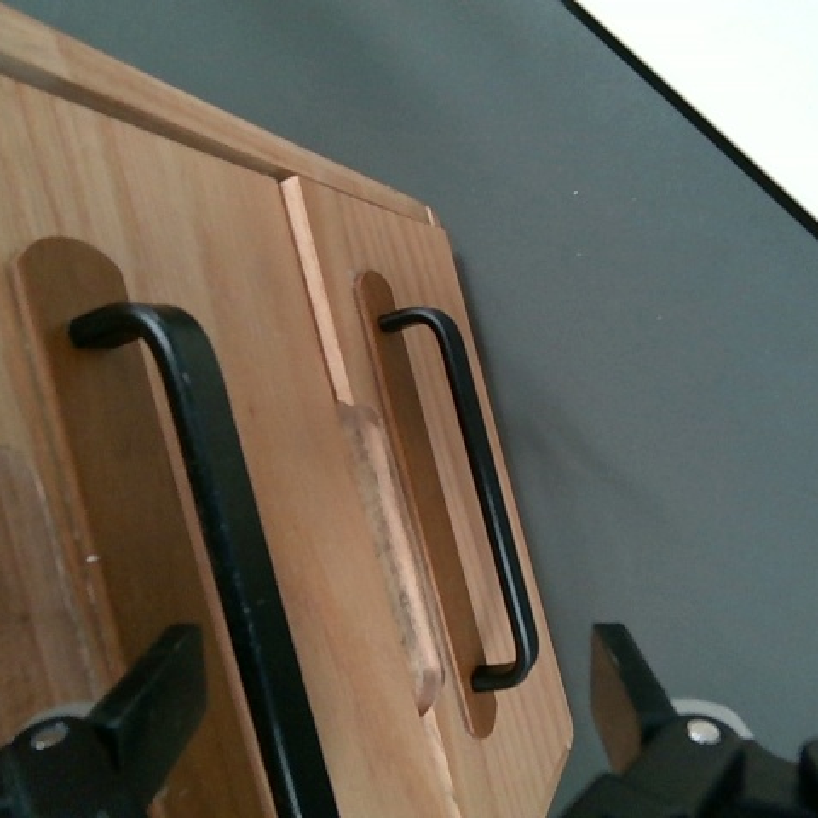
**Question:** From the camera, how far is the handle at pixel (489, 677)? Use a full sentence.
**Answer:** From the lens, the handle at pixel (489, 677) is about 11.4 inches away.

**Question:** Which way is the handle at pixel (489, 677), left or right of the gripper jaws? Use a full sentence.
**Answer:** With the gripper as reference, the handle at pixel (489, 677) sits to the right.

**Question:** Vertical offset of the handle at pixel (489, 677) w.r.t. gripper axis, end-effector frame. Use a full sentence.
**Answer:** In the gripper's frame, the handle at pixel (489, 677) sits relative to its pointing line, up or down, at 3.2 inches down.

